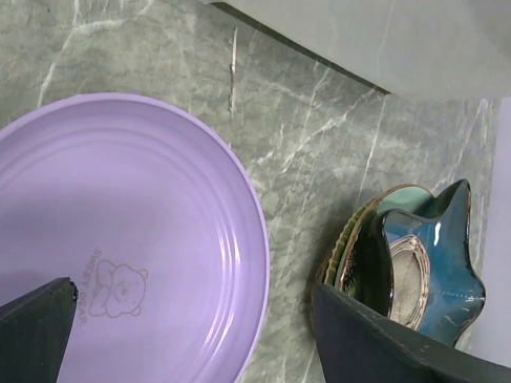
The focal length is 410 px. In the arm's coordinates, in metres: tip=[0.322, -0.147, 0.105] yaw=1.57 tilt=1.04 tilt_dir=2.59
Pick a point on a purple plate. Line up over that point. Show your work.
Purple plate: at (109, 191)
Where the gripper would land: (83, 266)
Offset right in the picture ≈ 0.015 m
Offset up in the picture ≈ 0.041 m
Picture right, in the arm's axes = (cos(yaw), sin(yaw)) = (cos(1.57), sin(1.57)) = (0.001, 1.000)
Picture up, in the arm's axes = (-sin(yaw), cos(yaw)) = (-1.000, 0.001)
Move = offset right × picture right + offset up × picture up = 0.015 × (0.001, 1.000) + 0.041 × (-1.000, 0.001) = (-0.041, 0.015) m
Goal = tip + move = (0.322, -0.147) + (-0.041, 0.015) = (0.281, -0.132) m
Length of the move = √((-0.041)² + 0.015²) = 0.044 m
Already lined up (within 0.02 m)? 0.044 ≥ 0.02, so no
